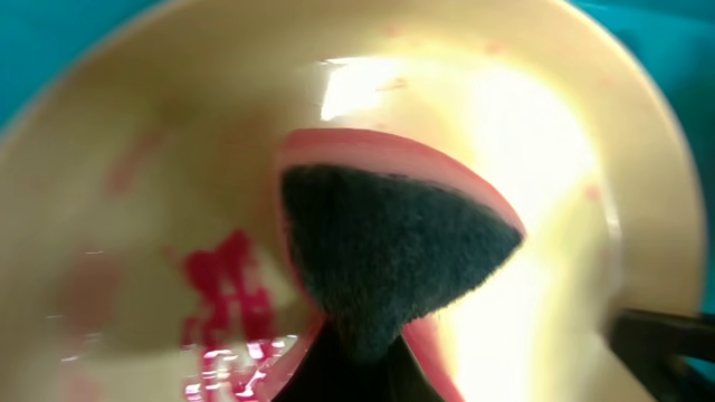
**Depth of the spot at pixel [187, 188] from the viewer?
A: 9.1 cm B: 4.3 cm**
A

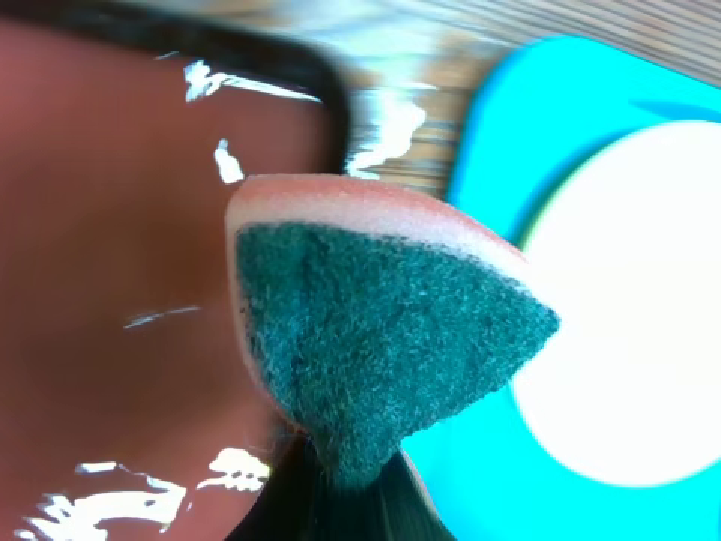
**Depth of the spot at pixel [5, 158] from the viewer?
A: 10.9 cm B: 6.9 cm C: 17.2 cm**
C

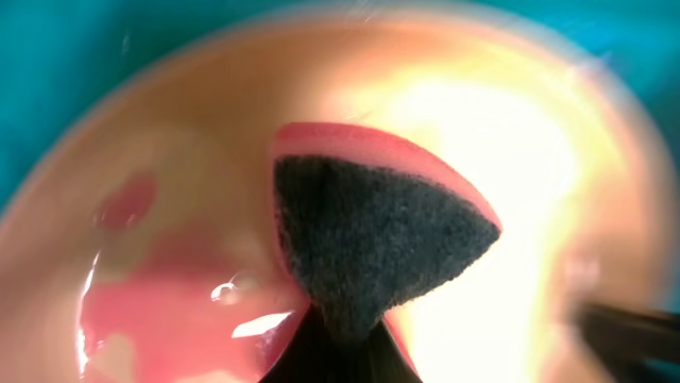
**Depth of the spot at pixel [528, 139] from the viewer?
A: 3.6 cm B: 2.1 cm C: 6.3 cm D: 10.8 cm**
D

